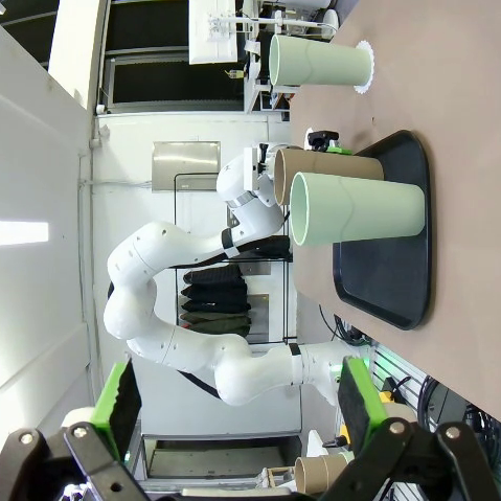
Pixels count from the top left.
Suppose the robot wants the mint cup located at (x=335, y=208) to leave its view as fast as possible. Should it rotate the camera left or right?

left

Compared with panning left, does panning the camera right carry less or more chance of the mint cup blocking the middle of the view?

more

